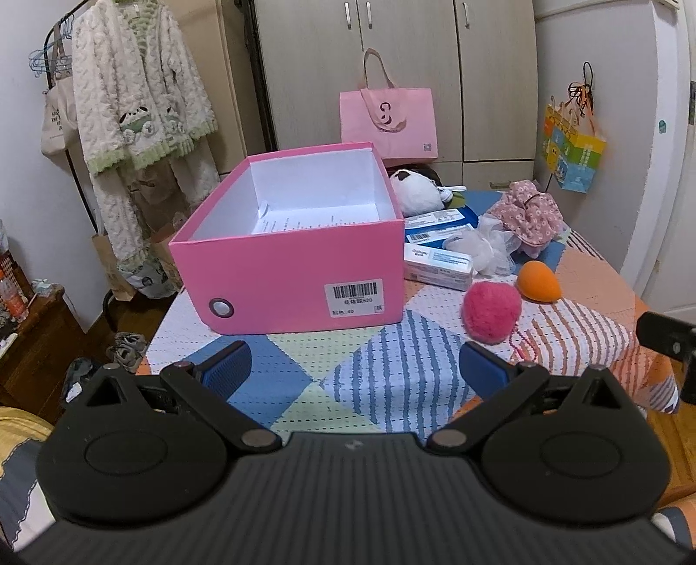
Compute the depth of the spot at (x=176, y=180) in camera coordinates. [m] Estimated at 1.17 m.
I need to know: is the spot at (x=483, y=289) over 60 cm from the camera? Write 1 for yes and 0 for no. 0
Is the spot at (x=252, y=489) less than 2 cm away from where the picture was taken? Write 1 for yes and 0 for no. 0
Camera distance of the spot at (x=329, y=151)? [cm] About 47 cm.
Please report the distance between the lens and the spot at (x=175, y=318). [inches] Roughly 13 in from the viewpoint.
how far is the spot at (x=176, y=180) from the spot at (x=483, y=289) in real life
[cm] About 129 cm apart.
